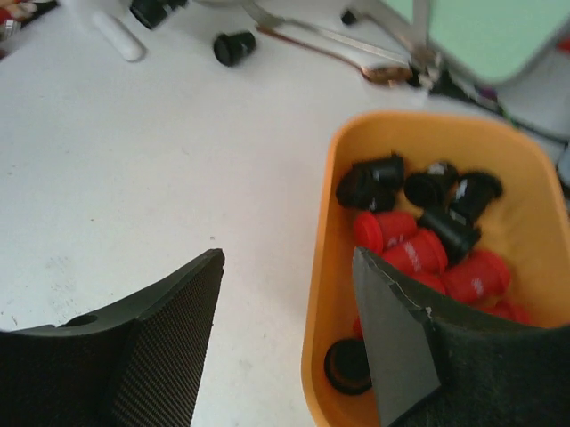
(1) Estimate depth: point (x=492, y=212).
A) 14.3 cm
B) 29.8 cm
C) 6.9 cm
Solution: B) 29.8 cm
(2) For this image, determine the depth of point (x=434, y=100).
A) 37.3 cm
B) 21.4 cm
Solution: A) 37.3 cm
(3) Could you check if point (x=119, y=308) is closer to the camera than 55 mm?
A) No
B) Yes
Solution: A) No
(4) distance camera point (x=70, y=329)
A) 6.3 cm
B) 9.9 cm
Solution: A) 6.3 cm
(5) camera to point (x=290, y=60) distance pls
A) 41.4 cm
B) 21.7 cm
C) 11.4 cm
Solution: A) 41.4 cm
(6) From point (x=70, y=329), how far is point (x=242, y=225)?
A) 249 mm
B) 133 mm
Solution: A) 249 mm
